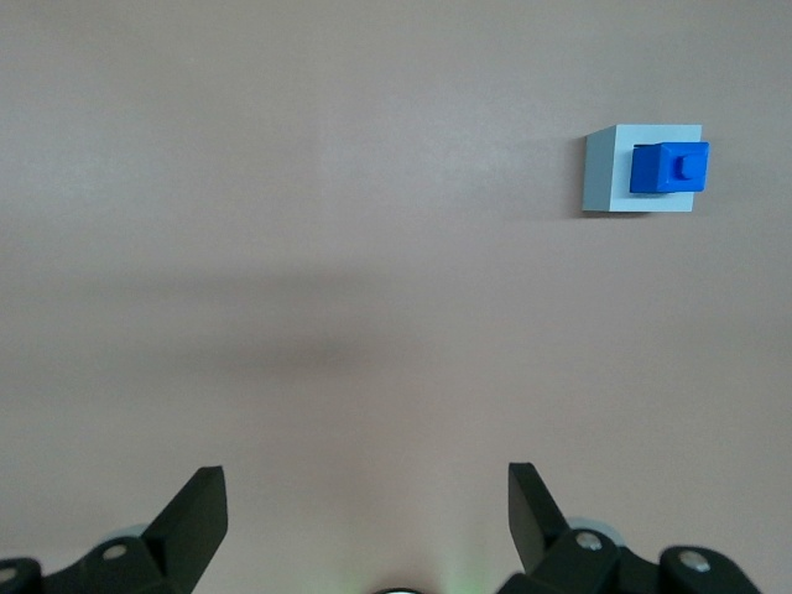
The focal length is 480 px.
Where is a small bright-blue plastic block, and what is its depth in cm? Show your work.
Pixel: (666, 167)
Edge pixels: (669, 142), (669, 192)
Size in the image = 192 - 142 = 50 px
Real size: about 4.7 cm
Depth = focal length * real size / size in the image = 480 * 4.7 / 50 = 45.1 cm
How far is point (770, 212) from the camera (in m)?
0.59
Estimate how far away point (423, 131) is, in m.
0.57
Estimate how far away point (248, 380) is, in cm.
62.9
